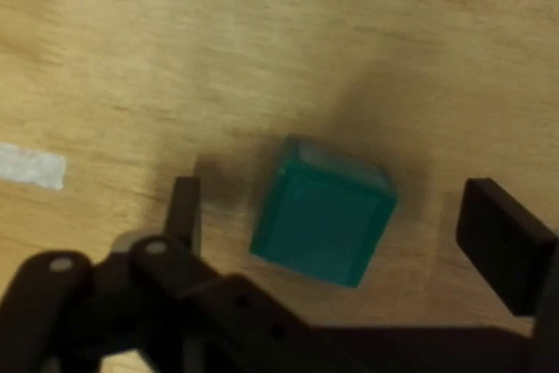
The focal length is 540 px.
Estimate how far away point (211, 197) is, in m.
0.18
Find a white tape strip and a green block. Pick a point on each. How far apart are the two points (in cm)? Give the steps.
White tape strip: at (10, 161), depth ≈ 18.6 cm
Green block: at (324, 227), depth ≈ 15.5 cm
Gap in the image plane ≈ 10.5 cm
Depth gap = 18.6 - 15.5 = 3.1 cm
Straight-line distance = sqrt(gap in the image plane^2 + depth gap^2) = sqrt(10.5^2 + 3.1^2) = 10.9 cm
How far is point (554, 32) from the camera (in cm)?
15.3
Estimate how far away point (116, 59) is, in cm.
17.1
